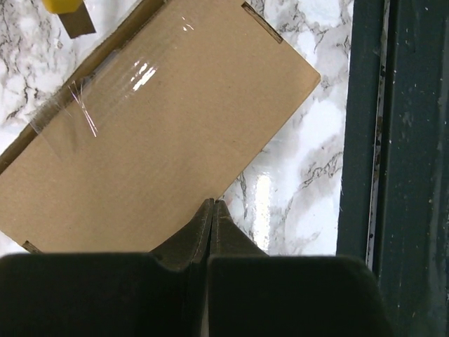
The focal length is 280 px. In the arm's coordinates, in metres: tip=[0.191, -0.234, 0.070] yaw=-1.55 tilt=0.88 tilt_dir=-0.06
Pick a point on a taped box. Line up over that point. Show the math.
Taped box: at (165, 114)
Going straight down, the gripper lands at: (214, 205)
Gap right in the picture ≈ -0.027 m
Gap up in the picture ≈ 0.051 m
Picture right, in the arm's axes = (cos(yaw), sin(yaw)) = (cos(-1.55), sin(-1.55)) = (0.021, -1.000)
Picture up, in the arm's axes = (-sin(yaw), cos(yaw)) = (1.000, 0.021)
Move = gap right × picture right + gap up × picture up = -0.027 × (0.021, -1.000) + 0.051 × (1.000, 0.021) = (0.050, 0.028) m
Target = tip + move = (0.191, -0.234) + (0.050, 0.028) = (0.241, -0.206) m
Length of the move = √(0.050² + 0.028²) = 0.057 m
Lined up already (within 0.02 m)? 0.057 ≥ 0.02, so no
